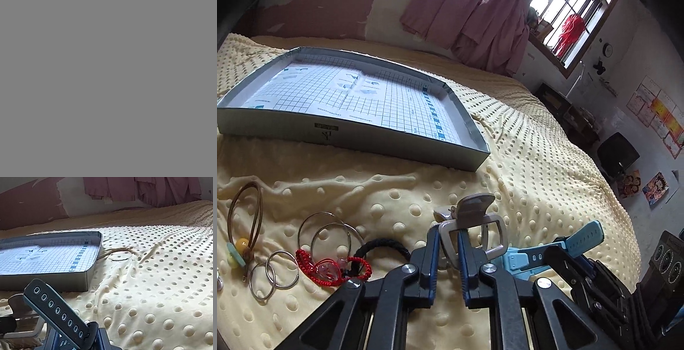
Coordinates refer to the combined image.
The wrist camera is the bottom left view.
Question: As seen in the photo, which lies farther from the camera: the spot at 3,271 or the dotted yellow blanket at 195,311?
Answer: the spot at 3,271

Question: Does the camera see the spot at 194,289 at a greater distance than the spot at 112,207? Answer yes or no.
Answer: no

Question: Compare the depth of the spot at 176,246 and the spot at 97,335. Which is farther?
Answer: the spot at 176,246

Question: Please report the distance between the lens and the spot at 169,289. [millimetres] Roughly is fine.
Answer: 223 mm

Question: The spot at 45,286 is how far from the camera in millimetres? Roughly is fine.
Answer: 88 mm

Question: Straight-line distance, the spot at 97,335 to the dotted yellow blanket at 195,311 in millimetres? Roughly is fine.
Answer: 99 mm

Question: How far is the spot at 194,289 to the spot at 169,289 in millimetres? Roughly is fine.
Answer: 39 mm

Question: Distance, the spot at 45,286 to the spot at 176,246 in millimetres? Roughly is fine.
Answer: 348 mm

